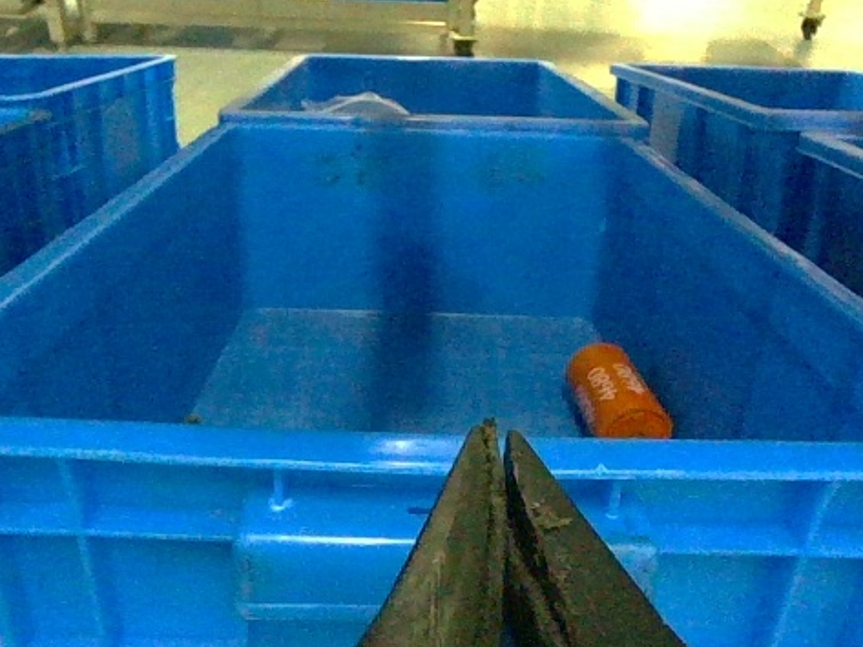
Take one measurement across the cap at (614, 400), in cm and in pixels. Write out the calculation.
True span ≈ 4.5 cm
Opposite edges: (582, 423), (643, 381)
Apparent span = √((643 − 582)² + (423 − 381)²) = 74 px
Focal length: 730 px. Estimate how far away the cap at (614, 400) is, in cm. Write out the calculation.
Depth = focal length × true span ÷ apparent span = 730 × 4.5 ÷ 74 = 44.4 cm
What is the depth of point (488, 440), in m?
0.093
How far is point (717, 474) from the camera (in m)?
0.172
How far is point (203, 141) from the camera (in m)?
0.510
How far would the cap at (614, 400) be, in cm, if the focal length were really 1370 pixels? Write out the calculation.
Depth = focal length × true span ÷ apparent span = 1370 × 4.5 ÷ 74 = 83.3 cm
